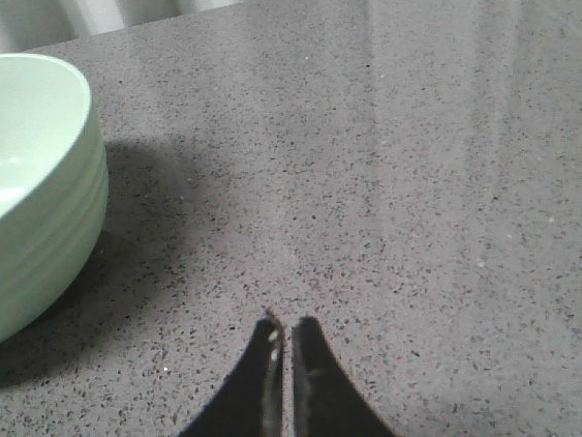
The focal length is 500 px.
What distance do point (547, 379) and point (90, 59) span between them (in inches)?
19.49

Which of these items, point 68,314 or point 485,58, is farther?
point 485,58

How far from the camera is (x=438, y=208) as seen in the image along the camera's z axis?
0.295 meters

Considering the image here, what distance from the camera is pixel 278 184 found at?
0.333 metres

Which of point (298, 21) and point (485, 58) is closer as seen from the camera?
point (485, 58)

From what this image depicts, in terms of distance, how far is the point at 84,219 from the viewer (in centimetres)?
24.0

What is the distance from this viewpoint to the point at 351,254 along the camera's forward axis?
280mm

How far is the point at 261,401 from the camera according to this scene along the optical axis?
0.080 metres

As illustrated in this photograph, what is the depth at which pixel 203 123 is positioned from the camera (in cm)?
40.1

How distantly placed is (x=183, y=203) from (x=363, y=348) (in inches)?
6.26

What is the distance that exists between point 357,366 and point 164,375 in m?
0.092

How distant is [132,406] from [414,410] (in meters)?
0.126

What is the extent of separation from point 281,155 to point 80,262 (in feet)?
0.509

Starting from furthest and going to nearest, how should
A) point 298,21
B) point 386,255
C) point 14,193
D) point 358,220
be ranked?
point 298,21 > point 14,193 > point 358,220 > point 386,255

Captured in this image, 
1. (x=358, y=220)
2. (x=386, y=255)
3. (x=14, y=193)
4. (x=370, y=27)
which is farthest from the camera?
(x=370, y=27)

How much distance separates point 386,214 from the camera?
29.7 centimetres

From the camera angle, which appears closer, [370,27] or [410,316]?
[410,316]

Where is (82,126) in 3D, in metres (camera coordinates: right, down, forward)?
(-0.095, -0.041, 0.229)

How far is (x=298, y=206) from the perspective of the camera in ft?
1.031

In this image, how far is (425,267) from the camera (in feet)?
0.872

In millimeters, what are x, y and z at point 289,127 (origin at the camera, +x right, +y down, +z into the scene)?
(-1, -68, 379)

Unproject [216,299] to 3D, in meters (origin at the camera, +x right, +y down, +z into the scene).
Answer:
(-0.040, 0.044, 0.272)

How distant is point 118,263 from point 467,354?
0.200 metres
